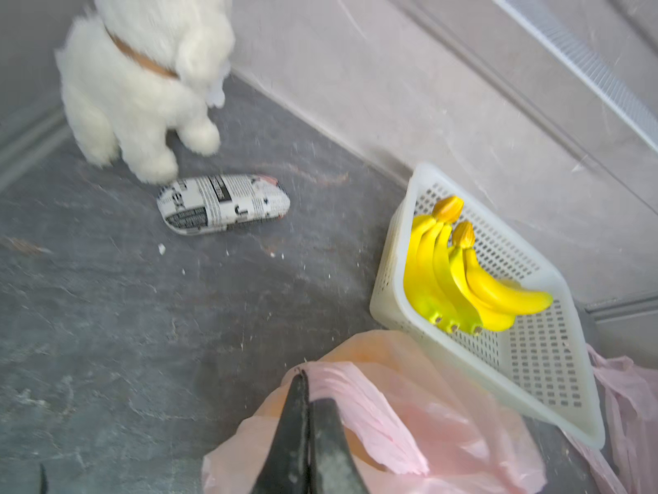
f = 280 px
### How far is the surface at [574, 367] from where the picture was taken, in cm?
I'd estimate 43.8 cm.

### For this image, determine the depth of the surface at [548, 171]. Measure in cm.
The surface at [548, 171] sits about 53.9 cm away.

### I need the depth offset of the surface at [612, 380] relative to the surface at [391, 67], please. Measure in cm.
The surface at [612, 380] is 17.1 cm farther back.

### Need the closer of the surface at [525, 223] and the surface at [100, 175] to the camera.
Should be the surface at [100, 175].

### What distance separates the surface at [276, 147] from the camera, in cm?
The depth is 44.6 cm.

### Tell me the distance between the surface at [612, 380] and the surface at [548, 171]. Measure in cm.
Straight line: 43.0 cm.

